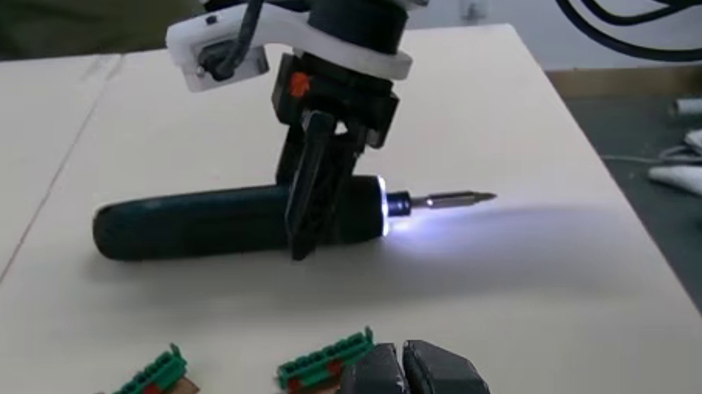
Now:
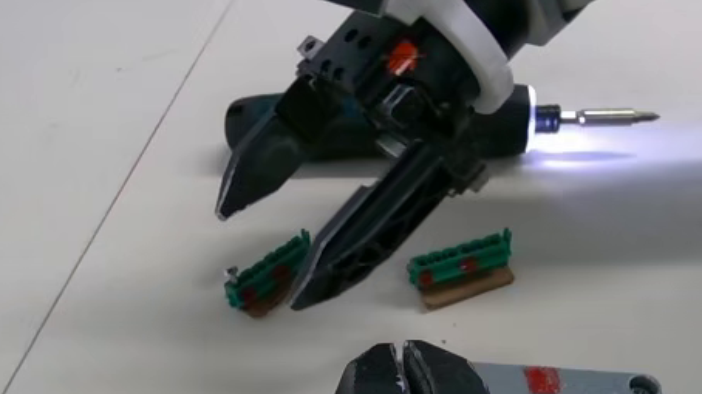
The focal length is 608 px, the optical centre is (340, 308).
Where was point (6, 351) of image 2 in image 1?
out of view
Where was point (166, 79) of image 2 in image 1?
[30, 187]
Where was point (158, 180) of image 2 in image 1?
[25, 295]
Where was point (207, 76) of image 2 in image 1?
[73, 181]
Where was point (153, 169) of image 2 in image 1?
[20, 284]
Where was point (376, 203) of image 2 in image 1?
moved
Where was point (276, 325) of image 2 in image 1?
out of view
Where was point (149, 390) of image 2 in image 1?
out of view
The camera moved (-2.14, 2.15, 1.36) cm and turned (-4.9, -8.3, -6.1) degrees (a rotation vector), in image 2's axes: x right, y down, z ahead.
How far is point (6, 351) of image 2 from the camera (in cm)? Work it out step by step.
Match in image 1: out of view, so can't triangulate
Estimated depth ≈ 29.4 cm
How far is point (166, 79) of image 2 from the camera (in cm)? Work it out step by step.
Match in image 1: (30, 187)
Lens distortion: small
Corrected for the turn = (30, 187) rotated by (4.9, 8.3, 6.1) degrees = (145, 114)
Disparity in y = 114 - 79 = 35 px
Pixels from centre = 114 - 308 = -194 px
Depth = (focal length * move down - pixels from centre * move ahead) / disparity = (608 * 2.15 - (-194) * 1.36) / 35 = (1307.2 - (-263.84)) / 35 = 1571.04 / 35 = 44.9 cm
